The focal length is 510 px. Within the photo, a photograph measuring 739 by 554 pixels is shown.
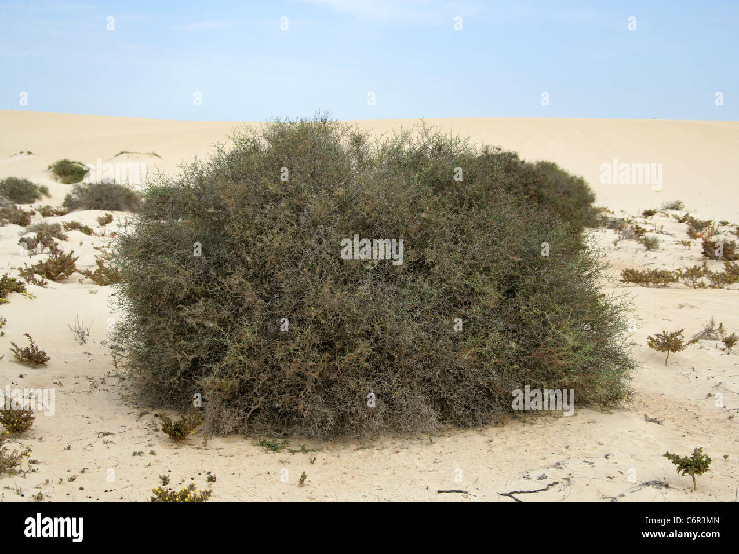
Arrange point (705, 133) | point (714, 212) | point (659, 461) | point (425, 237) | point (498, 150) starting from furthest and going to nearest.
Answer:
point (705, 133)
point (714, 212)
point (498, 150)
point (425, 237)
point (659, 461)

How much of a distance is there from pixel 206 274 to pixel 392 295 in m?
1.87

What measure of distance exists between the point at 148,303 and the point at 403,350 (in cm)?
265

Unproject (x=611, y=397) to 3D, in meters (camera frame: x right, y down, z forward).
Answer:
(2.67, 1.33, 5.62)

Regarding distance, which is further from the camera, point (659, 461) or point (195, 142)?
point (195, 142)

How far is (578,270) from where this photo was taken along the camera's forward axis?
5.70 meters

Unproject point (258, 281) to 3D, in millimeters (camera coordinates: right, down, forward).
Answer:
(-1065, 42, 4920)

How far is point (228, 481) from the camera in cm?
410

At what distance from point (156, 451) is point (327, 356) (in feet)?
5.71

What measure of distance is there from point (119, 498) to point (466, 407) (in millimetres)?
3186

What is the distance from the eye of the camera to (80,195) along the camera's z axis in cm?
1852

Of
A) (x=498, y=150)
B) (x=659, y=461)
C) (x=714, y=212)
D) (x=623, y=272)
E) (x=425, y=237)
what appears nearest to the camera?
(x=659, y=461)

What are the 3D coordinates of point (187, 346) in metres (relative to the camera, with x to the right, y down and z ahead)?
(-1.76, 0.68, 4.95)

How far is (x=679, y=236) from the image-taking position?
15.0m

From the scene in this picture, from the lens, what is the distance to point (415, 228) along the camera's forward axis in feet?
16.5

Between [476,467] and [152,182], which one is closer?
[476,467]

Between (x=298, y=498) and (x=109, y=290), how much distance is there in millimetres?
8047

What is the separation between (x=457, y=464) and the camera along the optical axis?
176 inches

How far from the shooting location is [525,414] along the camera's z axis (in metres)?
5.42

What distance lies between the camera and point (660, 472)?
4047 millimetres

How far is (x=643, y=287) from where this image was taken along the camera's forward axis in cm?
1100

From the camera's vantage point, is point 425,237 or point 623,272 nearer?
point 425,237
